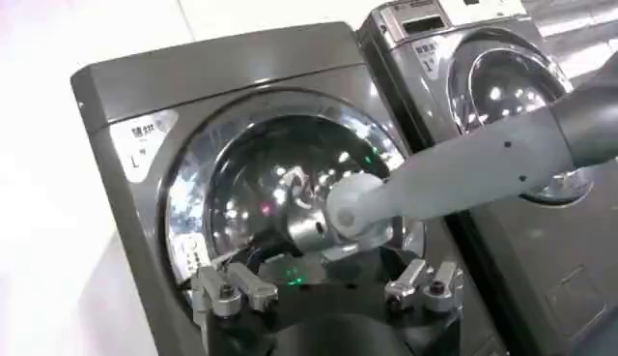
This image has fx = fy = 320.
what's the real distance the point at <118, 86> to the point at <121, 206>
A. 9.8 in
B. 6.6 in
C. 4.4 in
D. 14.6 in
A
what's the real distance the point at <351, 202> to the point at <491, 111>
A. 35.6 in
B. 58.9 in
A
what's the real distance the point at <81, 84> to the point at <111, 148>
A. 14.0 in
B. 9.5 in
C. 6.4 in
C
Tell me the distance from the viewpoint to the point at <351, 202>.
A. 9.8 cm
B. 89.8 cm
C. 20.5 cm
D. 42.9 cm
D
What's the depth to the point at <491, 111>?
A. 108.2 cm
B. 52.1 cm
A
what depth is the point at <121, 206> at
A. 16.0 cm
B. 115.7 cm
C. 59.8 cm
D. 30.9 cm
C
